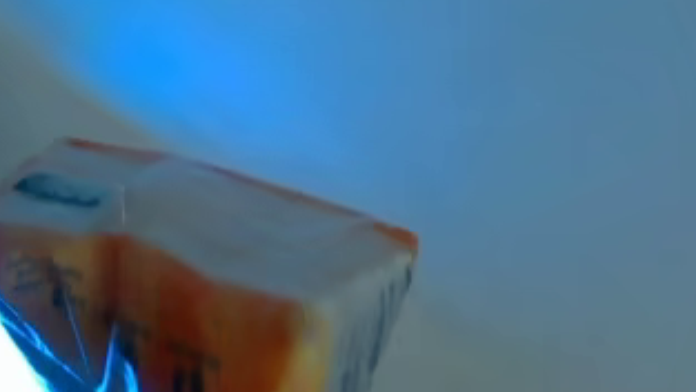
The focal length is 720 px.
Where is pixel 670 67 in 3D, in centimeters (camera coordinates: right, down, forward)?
(8.3, -3.4, 20.8)

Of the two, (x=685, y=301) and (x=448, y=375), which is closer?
(x=685, y=301)

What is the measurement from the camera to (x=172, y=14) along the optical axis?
205mm

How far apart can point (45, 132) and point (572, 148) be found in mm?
166

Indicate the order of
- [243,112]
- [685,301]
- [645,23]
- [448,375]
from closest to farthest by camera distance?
[645,23]
[243,112]
[685,301]
[448,375]

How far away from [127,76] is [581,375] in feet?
0.640

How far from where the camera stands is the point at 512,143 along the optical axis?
225 millimetres

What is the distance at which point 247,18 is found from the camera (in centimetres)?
20.6

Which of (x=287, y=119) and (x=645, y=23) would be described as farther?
(x=287, y=119)

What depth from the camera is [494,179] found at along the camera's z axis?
0.233 meters

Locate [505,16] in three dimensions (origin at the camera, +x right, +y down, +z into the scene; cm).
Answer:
(4.0, -4.7, 20.2)

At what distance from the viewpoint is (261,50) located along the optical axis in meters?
0.211

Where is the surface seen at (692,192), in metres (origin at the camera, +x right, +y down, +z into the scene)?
(0.099, -0.001, 0.231)

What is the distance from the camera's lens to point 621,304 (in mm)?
259

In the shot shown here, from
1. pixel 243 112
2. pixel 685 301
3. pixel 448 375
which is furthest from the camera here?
pixel 448 375

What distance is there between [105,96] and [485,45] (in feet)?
0.378

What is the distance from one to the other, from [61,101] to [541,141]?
14.9cm

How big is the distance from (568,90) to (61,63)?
15.0 centimetres

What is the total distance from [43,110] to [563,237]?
0.569 ft

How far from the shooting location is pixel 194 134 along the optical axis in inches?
9.01

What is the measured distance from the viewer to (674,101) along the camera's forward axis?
21.3 cm

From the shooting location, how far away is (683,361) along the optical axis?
272 millimetres

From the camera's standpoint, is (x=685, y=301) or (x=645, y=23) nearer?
(x=645, y=23)
